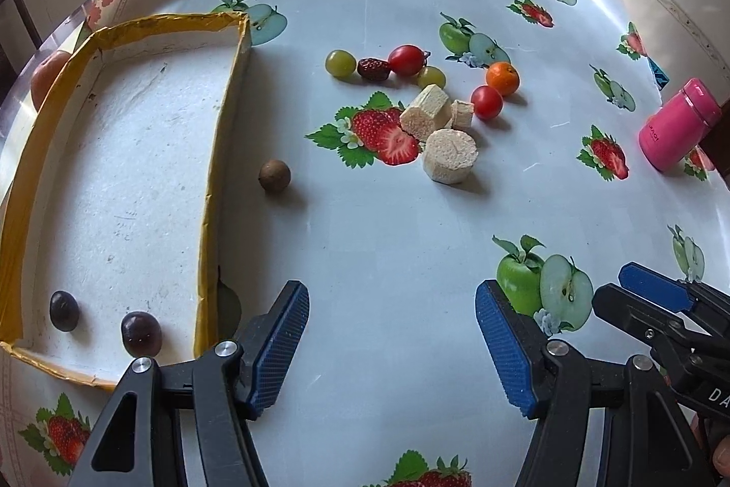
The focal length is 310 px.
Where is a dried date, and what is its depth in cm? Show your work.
Pixel: (373, 69)
Edges: (356, 66), (390, 73)
Span in pixels = √((390 - 356)² + (73 - 66)²) = 35 px
Real span ≈ 2.9 cm
Depth = focal length · real span / span in pixels = 310 · 2.9 / 35 = 25.7 cm
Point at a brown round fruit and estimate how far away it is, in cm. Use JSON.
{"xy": [273, 176], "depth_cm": 18.1}
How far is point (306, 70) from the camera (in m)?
0.25
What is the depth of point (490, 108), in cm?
25.6
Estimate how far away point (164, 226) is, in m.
0.17
